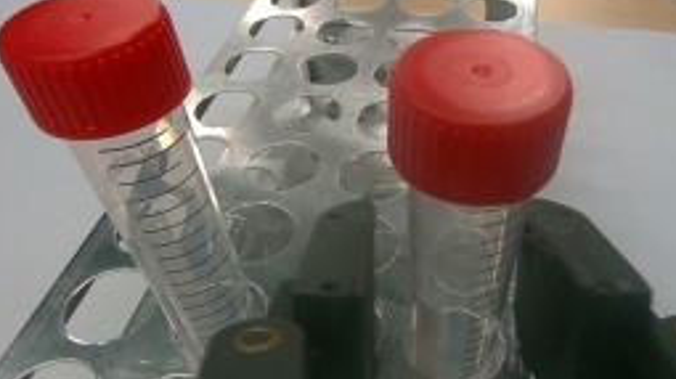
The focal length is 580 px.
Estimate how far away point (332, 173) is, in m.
0.145
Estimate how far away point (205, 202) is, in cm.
9.2
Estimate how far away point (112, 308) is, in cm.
20.8
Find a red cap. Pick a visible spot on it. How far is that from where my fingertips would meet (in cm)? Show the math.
Where the fingertips would meet: pixel (450, 287), depth ~ 11.2 cm
Red cap: pixel (88, 49), depth ~ 6.8 cm
Ahead = object depth - fingertip depth = 6.8 - 11.2 = -4.4 cm
Right of the fingertips ~ -4.6 cm
Down from the fingertips ~ -3.1 cm
Straight-line distance = sqrt(ahead**2 + right**2 + down**2) = sqrt((-4.4)**2 + (-4.6)**2 + (-3.1)**2) = 7.1 cm
